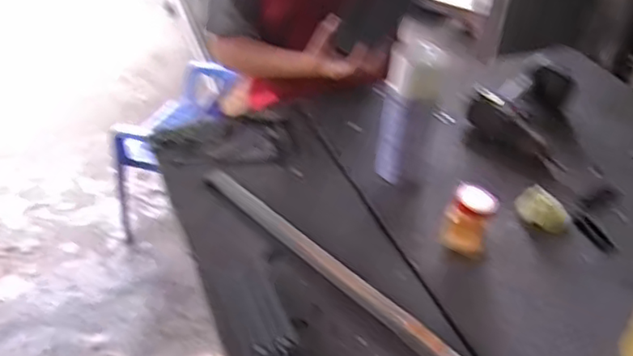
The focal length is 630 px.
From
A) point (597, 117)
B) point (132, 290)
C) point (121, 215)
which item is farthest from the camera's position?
point (121, 215)

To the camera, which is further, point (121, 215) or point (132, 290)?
point (121, 215)

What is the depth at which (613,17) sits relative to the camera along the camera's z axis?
1.814 m

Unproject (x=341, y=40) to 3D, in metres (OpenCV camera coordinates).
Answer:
(0.038, -0.211, 0.961)

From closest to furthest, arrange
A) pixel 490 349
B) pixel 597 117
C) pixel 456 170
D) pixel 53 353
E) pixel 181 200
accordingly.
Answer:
pixel 490 349 < pixel 181 200 < pixel 456 170 < pixel 597 117 < pixel 53 353

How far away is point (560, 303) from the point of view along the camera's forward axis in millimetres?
745

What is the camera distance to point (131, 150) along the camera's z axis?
207.4 centimetres

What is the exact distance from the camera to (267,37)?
3.838 ft

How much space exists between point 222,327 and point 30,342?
146.8 cm

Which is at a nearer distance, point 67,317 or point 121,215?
point 67,317

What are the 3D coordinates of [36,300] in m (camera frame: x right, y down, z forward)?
(-0.920, 0.402, 2.063)

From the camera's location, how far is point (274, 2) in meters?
1.123

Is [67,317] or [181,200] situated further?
[67,317]

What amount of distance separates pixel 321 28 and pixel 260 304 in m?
0.447

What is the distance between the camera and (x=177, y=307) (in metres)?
2.016

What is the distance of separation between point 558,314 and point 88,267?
5.854 feet

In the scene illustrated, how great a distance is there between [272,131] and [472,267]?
0.392 meters

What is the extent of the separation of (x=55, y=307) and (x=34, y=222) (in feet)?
1.454

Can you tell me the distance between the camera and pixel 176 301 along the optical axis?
6.681 ft

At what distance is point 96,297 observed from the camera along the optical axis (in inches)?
81.35

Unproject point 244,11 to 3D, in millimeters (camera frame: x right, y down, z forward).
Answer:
(-129, -299, 1130)

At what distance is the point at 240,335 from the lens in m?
0.703

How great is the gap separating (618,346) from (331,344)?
1.042ft
